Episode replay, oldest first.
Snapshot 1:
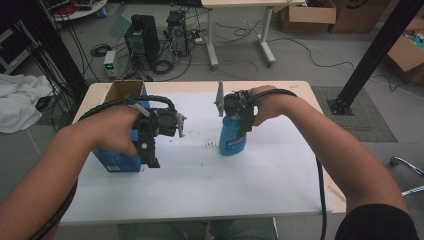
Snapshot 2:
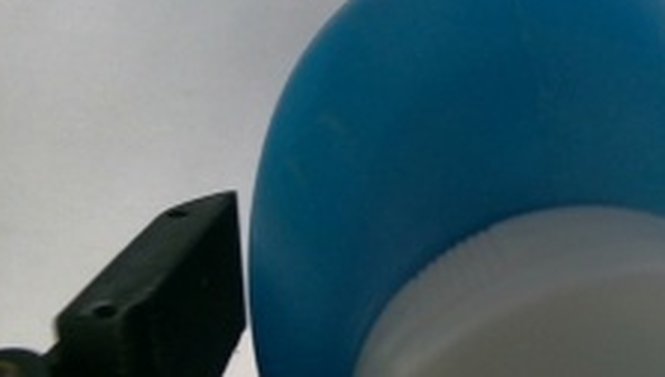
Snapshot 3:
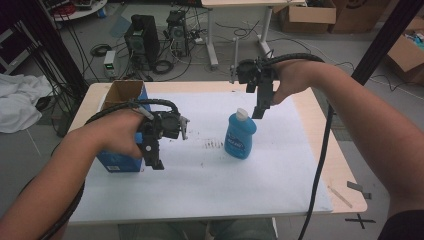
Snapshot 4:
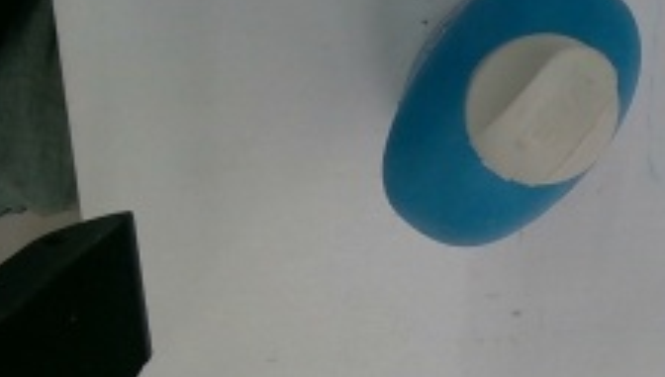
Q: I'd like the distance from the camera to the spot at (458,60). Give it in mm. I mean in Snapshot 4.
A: Roughly 154 mm.
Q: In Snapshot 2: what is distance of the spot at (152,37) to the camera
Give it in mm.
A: Roughly 216 mm.
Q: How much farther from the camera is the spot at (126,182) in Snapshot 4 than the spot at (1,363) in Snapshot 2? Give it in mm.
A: 273 mm.
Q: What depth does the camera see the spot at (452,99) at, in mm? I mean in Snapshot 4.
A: Roughly 153 mm.
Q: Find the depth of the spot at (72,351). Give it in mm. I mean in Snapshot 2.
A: Roughly 86 mm.
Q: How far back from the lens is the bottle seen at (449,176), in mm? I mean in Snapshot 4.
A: Roughly 162 mm.
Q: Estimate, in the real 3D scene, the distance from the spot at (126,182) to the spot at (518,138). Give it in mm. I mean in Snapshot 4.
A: Roughly 271 mm.
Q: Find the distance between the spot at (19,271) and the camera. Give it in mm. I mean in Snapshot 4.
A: Roughly 78 mm.
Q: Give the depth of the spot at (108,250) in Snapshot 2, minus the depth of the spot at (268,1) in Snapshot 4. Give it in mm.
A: -91 mm.
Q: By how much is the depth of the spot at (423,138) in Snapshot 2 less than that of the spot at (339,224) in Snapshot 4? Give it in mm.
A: 264 mm.
